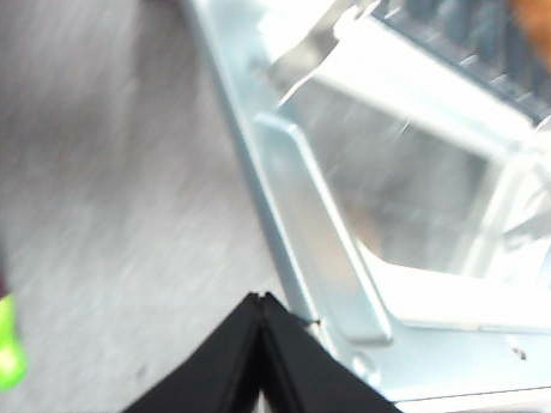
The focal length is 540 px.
real distance pixel [74, 255] to pixel [121, 95]:
0.068 meters
pixel [244, 338] depth:
0.104 meters
pixel [157, 62] distance from pixel [117, 309]:
0.106 meters
pixel [255, 111] depth estimate:
0.163 meters
sensor-to-pixel [157, 62] distance:
0.234 meters
camera-to-pixel [121, 95] distance:
0.222 meters
